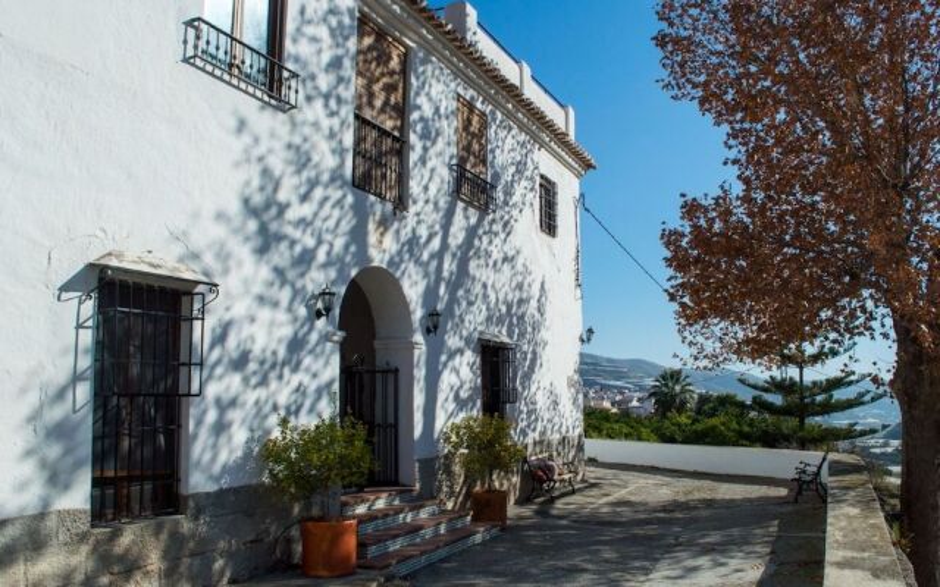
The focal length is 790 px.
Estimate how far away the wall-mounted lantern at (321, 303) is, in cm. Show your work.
Opposite edges: (325, 286), (325, 318)
True size ≈ 31.1 cm
Apparent size = 318 − 286 = 32 px
Depth = focal length × true size / apparent size = 790 × 31.1 / 32 = 767.8 cm
